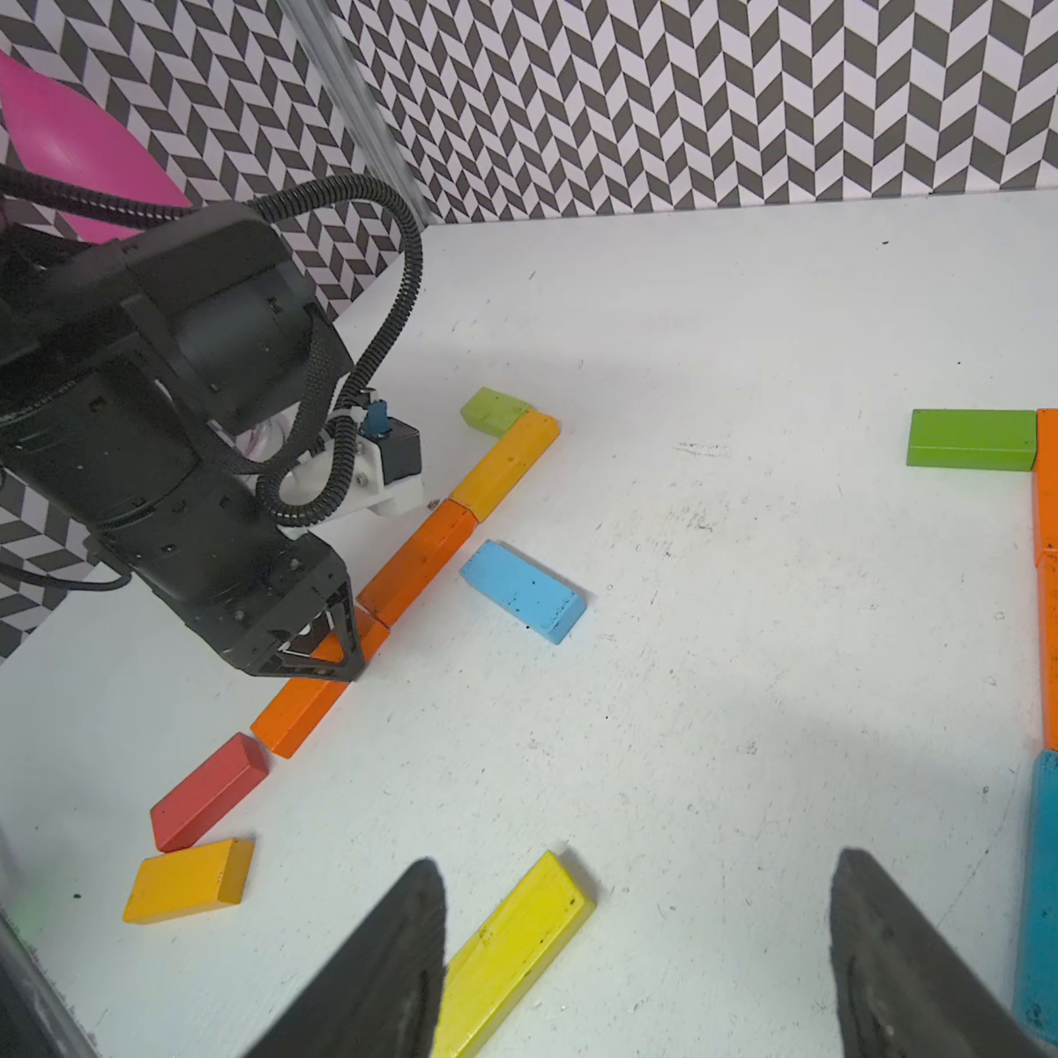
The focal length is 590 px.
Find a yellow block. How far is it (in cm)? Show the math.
Position in the image: (512, 945)
Endpoints: (471, 937), (529, 986)
Span in the image = √((529 - 471)² + (986 - 937)²) = 76 px
Real span ≈ 3.0 cm
Depth = focal length × real span / span in the image = 590 × 3.0 / 76 = 23.3 cm
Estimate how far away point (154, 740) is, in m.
0.380
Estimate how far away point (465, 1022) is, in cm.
23.2
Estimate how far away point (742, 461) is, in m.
0.368
